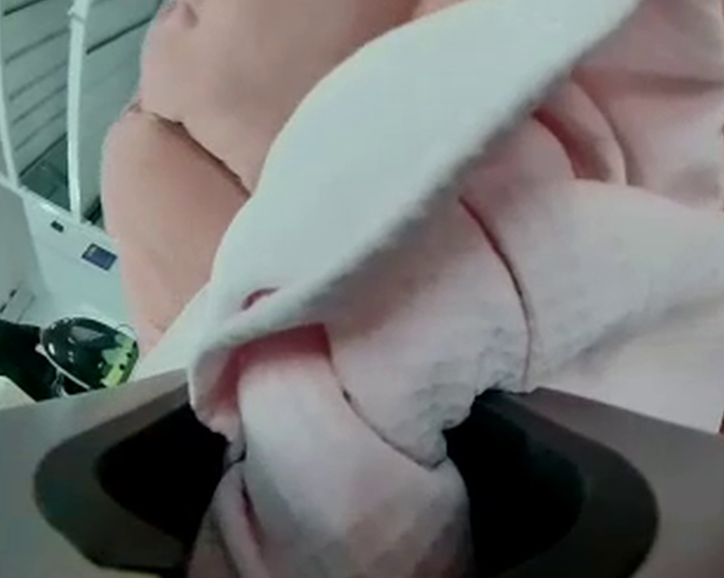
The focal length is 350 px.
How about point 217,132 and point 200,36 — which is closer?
point 200,36

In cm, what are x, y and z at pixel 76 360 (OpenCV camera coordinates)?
(-105.1, 32.0, 112.8)

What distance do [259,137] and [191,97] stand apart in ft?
0.24

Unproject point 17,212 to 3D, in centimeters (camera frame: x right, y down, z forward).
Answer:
(-326.5, -53.9, 247.5)

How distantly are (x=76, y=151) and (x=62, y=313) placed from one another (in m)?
3.90

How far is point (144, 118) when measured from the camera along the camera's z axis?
0.30 metres

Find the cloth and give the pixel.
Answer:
(487, 252)

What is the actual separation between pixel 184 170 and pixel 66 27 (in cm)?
176.7

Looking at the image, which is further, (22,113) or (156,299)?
(22,113)

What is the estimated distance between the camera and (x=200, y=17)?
193 mm

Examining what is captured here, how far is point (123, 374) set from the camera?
1200 millimetres

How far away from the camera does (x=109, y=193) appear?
1.044 ft

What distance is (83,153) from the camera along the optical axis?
1165mm

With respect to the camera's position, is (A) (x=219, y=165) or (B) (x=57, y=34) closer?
(A) (x=219, y=165)

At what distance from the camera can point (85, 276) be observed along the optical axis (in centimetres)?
394.9

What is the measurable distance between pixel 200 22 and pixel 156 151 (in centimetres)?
14.2

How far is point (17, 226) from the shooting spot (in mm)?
2580

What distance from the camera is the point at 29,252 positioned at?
3016mm
